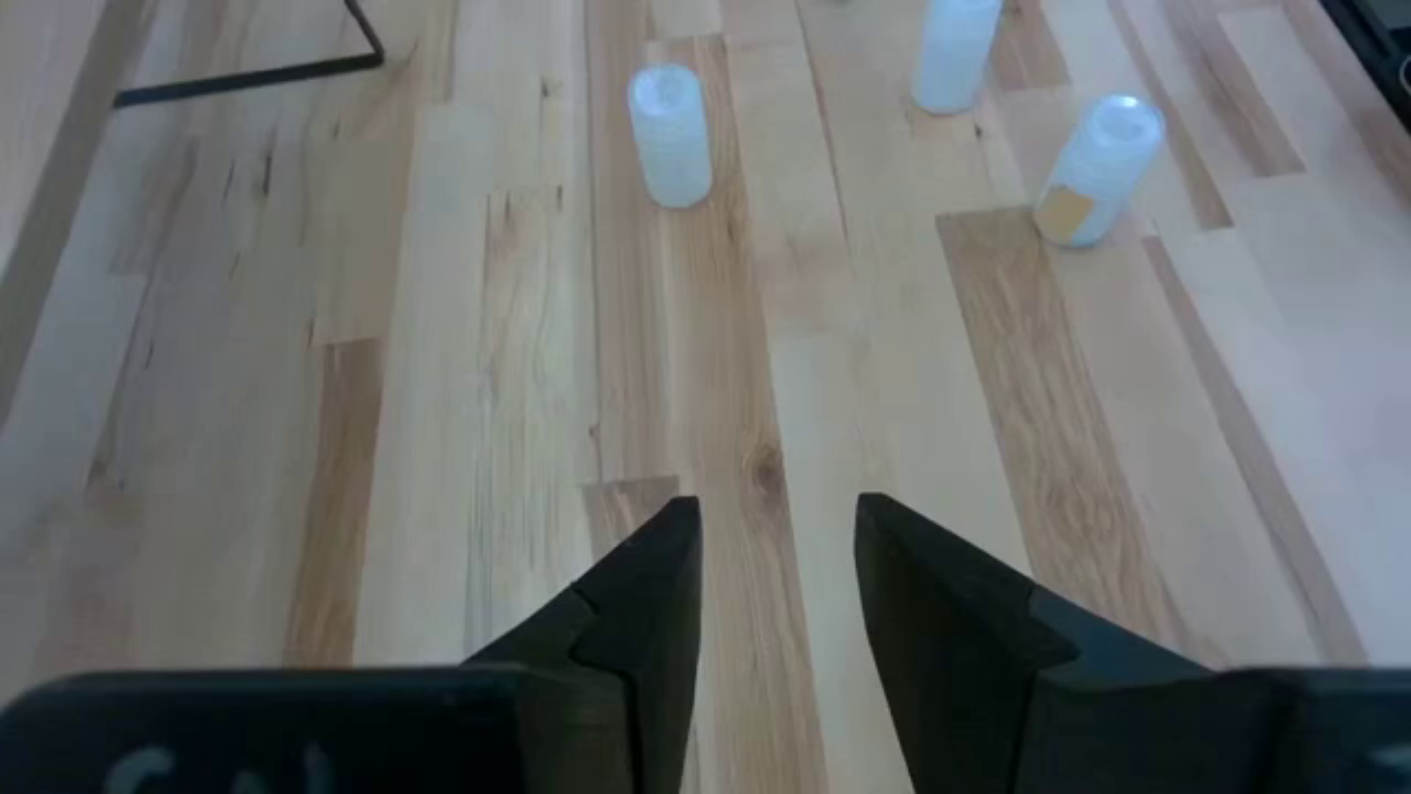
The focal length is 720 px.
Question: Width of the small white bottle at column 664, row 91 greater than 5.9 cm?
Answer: Nope.

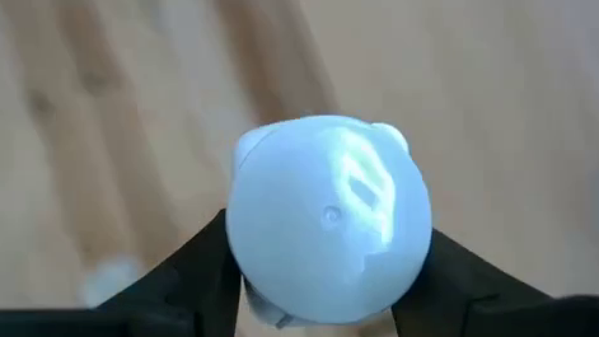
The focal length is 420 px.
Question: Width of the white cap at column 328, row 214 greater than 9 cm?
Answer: Nope.

